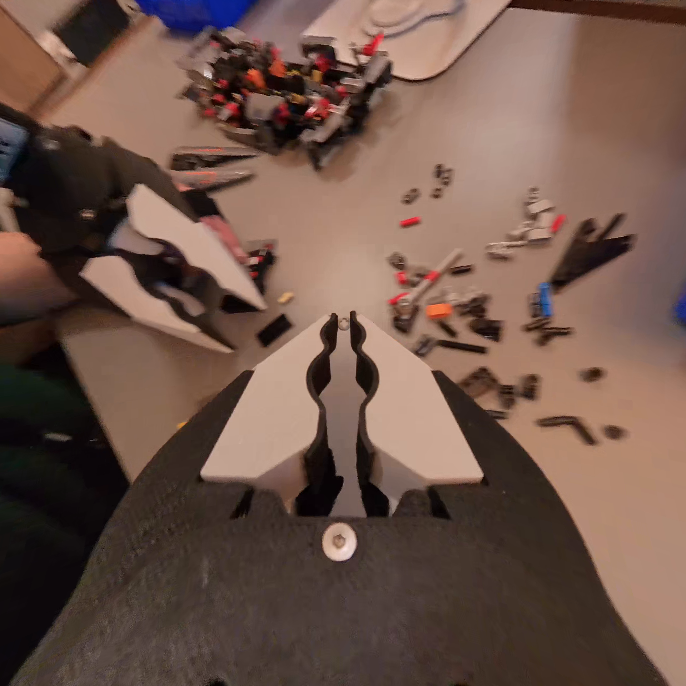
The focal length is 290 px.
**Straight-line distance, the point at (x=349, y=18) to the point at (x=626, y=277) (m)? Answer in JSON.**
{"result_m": 0.448}

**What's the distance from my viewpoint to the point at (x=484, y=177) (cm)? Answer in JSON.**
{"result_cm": 24.0}

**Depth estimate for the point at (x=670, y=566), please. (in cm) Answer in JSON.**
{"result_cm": 13.7}

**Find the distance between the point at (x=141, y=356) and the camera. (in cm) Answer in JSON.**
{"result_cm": 28.1}

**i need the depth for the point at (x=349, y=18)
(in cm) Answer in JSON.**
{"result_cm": 36.7}

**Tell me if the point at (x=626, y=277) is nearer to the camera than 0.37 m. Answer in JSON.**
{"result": true}

